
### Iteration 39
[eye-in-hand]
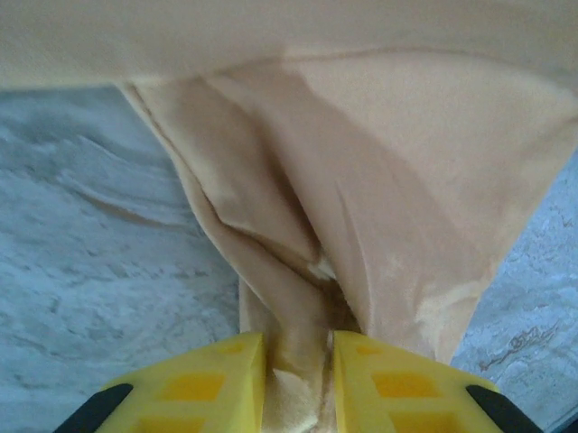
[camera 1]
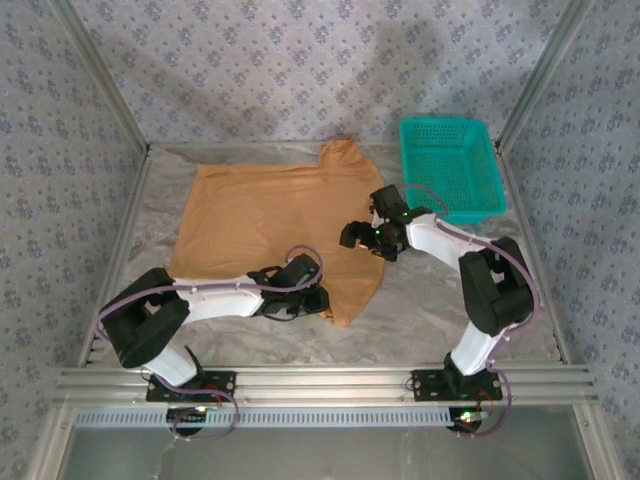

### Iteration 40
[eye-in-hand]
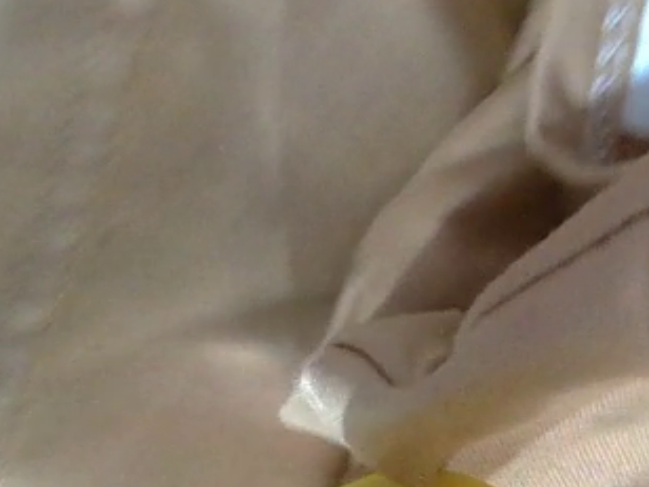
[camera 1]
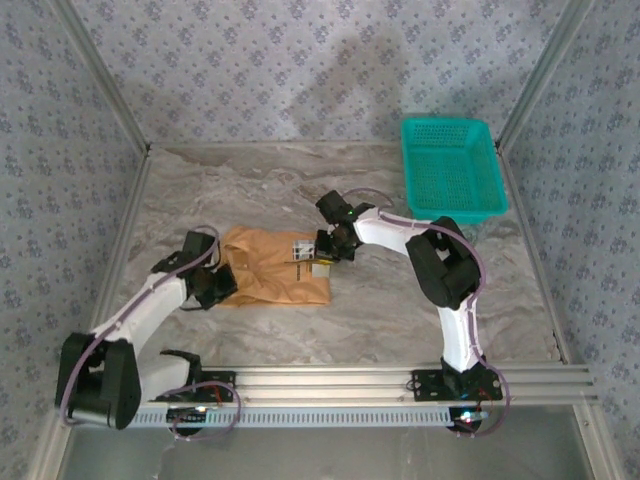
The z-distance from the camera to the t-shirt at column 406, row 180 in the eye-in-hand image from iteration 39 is 0.12 m.
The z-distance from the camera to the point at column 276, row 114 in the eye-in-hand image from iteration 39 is 0.09 m.
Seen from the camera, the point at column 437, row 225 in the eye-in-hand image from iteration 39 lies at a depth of 0.13 m.
